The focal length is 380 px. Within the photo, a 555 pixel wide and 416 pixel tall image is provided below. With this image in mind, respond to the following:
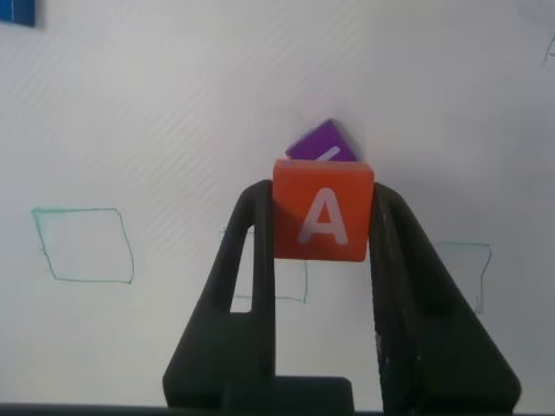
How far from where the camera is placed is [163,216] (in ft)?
0.766

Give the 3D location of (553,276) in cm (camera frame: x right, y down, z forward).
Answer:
(16.8, 4.2, 22.1)

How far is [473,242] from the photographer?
22.0 cm

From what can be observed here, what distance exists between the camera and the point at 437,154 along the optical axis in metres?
0.208

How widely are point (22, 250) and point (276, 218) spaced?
0.214 metres

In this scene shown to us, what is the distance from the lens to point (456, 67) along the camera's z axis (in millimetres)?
196

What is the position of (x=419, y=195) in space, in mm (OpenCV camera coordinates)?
(82, -7, 215)

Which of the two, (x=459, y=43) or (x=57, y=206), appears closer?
(x=459, y=43)

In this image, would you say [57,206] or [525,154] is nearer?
[525,154]

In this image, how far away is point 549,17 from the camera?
0.608 feet

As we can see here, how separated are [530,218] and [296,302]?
149mm

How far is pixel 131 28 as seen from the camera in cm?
20.6

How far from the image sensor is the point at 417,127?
206 mm

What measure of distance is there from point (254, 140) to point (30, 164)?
0.457ft

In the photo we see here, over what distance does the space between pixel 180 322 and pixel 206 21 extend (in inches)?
7.32

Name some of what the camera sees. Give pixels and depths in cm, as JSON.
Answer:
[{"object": "block", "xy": [323, 212], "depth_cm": 11.5}]

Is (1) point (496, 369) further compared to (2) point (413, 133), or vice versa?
(2) point (413, 133)

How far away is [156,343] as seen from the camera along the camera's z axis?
0.851 feet
